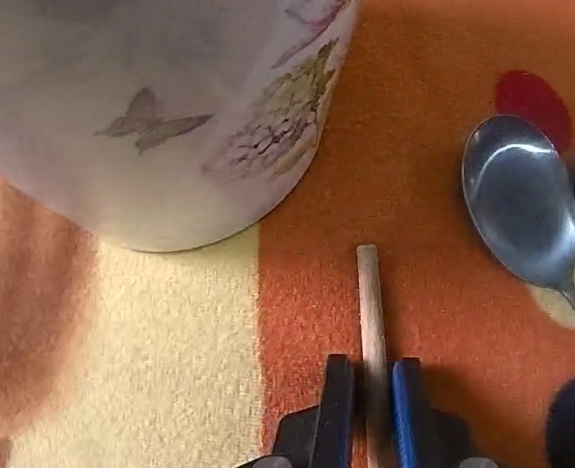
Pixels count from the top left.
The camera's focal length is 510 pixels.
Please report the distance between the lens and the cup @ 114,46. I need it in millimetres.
Estimated at 56 mm.
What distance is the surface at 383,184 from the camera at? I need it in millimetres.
The surface at 383,184 sits about 138 mm away.
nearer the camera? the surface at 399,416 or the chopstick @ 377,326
The surface at 399,416 sits closer.
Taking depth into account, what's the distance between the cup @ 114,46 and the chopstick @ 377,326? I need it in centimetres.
Looks like 8.8 cm.
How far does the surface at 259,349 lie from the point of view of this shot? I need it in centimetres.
Estimated at 12.2 cm.
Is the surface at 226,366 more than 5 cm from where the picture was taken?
Yes.
